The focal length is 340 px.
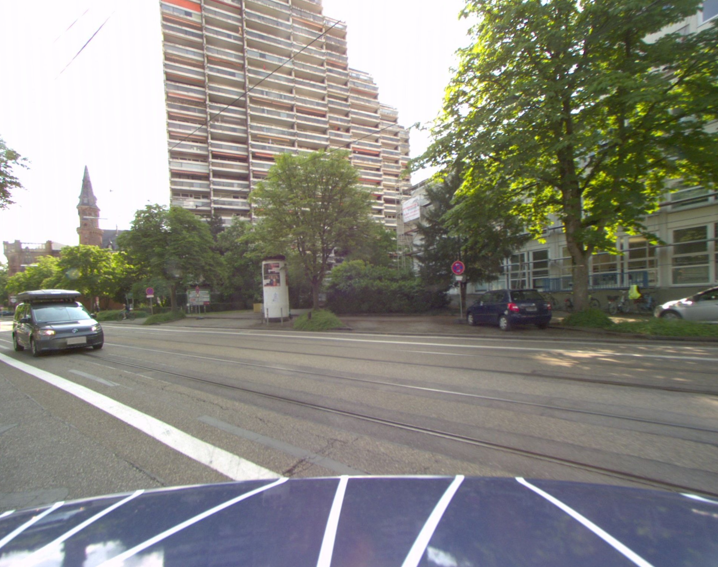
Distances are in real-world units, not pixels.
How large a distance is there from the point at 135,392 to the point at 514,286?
81.9ft

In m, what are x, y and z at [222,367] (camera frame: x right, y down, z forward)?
(-3.30, 2.04, 7.95)

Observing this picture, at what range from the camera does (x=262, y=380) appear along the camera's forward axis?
6554 mm

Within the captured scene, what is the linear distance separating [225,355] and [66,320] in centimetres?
703

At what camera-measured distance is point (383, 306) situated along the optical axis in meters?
21.5

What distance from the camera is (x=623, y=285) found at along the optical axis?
19679 mm

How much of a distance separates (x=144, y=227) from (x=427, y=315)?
2503 centimetres

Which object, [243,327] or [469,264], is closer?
[469,264]

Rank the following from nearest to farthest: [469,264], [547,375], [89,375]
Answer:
1. [547,375]
2. [89,375]
3. [469,264]

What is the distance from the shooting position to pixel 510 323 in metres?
11.8

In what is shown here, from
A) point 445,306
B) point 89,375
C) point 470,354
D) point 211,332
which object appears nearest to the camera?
point 89,375

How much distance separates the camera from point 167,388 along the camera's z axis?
6.21m

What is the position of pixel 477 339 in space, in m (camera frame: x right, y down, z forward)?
(4.37, 2.08, 12.74)

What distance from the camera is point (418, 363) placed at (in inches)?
344

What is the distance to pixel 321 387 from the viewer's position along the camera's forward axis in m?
6.80

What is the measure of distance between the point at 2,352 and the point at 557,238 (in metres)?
29.3

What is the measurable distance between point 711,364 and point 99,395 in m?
11.9

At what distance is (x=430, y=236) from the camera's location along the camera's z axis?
19.2 metres

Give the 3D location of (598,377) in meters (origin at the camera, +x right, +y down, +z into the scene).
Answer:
(4.34, 1.73, 6.30)

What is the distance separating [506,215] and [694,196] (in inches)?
389

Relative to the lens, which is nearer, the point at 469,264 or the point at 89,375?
the point at 89,375

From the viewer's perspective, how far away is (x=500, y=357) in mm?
9018

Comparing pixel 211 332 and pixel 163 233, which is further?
pixel 163 233
